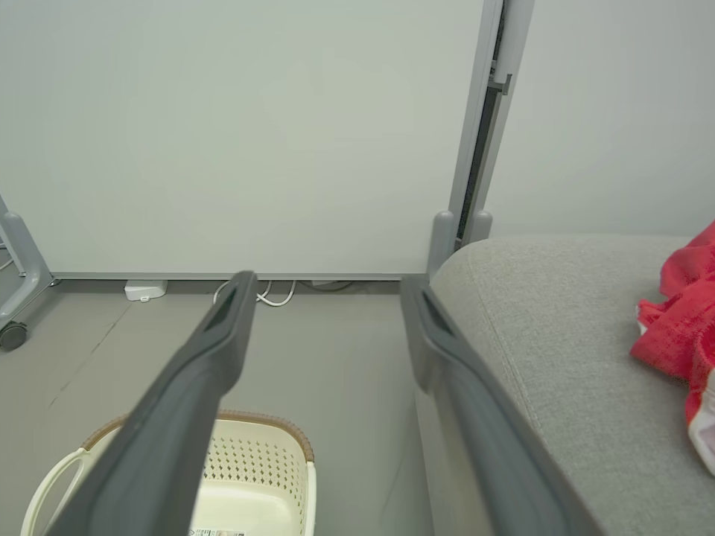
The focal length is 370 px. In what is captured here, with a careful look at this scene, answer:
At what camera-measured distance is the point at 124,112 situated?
2.082 feet

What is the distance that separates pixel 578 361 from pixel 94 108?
82.8 cm

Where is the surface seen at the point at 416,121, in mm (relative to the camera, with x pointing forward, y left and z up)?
(672, -107, 268)

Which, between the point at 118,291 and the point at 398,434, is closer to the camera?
the point at 398,434

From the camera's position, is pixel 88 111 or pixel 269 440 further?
pixel 88 111

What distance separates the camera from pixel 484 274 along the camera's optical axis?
0.428m

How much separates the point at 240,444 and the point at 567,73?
2.575 feet

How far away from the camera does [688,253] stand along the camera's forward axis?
0.291 meters

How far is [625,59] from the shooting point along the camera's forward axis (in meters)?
0.617

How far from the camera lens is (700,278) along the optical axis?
0.896ft

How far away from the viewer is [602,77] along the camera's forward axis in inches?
24.94

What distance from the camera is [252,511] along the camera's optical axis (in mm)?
503

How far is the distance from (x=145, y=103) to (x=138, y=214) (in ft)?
0.792

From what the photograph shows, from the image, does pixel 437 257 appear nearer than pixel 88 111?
No

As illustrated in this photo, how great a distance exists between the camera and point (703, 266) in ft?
0.903

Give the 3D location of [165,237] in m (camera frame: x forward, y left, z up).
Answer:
(0.789, 0.432, 0.070)

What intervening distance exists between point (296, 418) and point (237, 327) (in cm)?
61.5

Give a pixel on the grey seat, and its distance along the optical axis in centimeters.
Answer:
[566,350], 31.3 centimeters
